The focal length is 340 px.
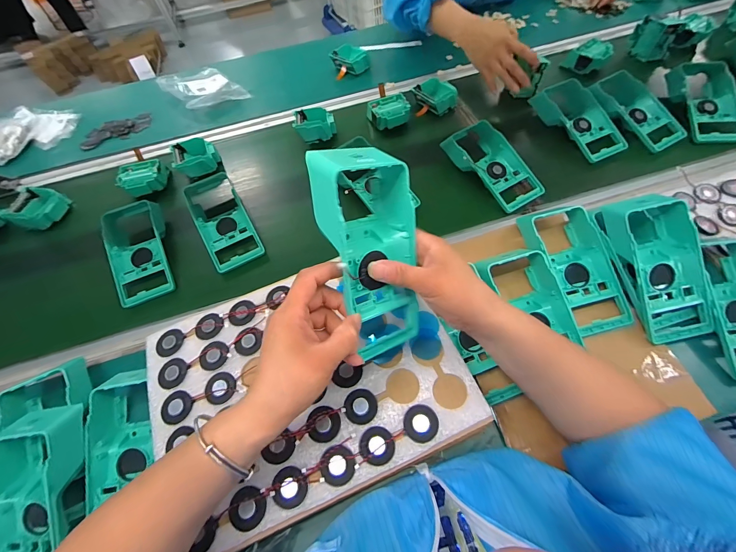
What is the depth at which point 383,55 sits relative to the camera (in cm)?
88.7

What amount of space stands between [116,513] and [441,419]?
0.894 feet

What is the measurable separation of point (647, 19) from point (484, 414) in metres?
0.961

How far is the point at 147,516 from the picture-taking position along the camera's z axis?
0.801ft

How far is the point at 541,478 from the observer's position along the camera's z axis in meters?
0.300

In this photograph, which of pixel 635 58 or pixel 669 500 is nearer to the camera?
pixel 669 500

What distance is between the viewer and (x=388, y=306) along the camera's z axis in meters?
0.321

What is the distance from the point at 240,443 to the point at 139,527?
97 mm

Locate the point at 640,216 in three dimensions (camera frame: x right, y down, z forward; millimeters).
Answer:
(392, -86, 485)

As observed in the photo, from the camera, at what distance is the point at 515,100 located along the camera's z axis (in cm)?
72.1

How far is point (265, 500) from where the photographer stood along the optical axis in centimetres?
31.4

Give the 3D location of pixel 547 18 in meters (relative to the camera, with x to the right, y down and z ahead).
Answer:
(0.486, -0.695, 0.910)

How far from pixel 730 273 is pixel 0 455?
940 mm

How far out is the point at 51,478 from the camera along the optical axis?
0.351 meters

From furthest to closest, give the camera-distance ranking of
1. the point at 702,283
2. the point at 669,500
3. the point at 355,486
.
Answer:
the point at 702,283, the point at 355,486, the point at 669,500

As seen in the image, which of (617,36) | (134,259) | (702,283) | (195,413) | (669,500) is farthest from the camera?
(617,36)

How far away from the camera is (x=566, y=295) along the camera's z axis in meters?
0.457

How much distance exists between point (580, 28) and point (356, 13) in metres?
1.827

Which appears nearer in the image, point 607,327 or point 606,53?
point 607,327

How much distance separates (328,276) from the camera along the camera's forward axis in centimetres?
28.1

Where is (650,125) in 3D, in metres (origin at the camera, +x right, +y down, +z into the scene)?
(0.527, -0.280, 0.628)

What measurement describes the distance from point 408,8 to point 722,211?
28.17 inches
